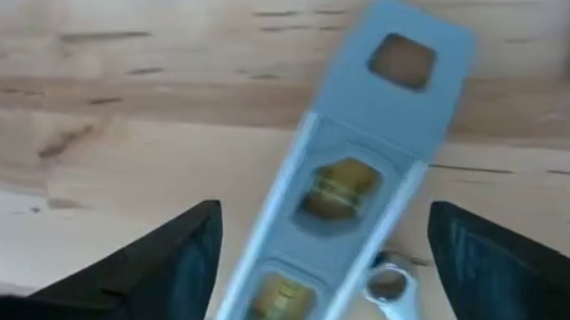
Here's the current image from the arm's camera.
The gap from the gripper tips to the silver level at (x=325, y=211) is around 23 millimeters.
